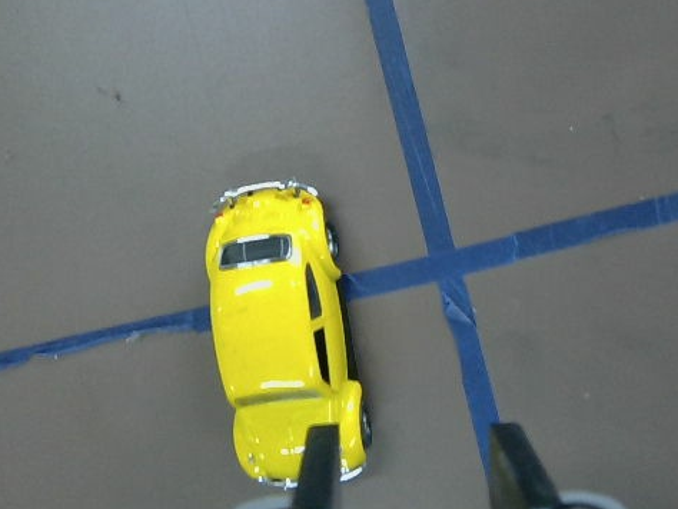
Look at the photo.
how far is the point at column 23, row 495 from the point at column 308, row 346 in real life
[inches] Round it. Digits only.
6
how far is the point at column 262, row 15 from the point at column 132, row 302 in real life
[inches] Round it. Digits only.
5
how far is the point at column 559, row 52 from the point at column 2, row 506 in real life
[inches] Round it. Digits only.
12
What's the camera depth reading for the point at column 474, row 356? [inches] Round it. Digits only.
10
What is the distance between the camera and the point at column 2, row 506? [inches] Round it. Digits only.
12
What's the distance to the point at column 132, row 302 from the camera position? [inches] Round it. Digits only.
11
